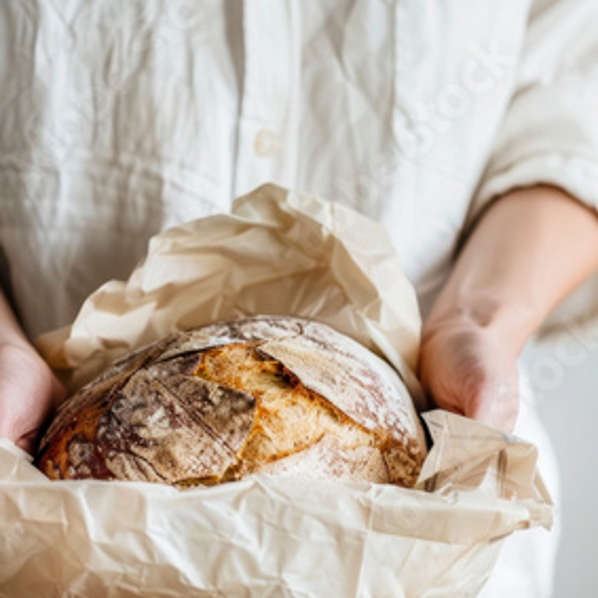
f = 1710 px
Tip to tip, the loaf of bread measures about 20.2 cm.
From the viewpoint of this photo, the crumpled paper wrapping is 88.5 cm away.
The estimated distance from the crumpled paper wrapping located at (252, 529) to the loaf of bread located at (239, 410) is 9.2 cm.
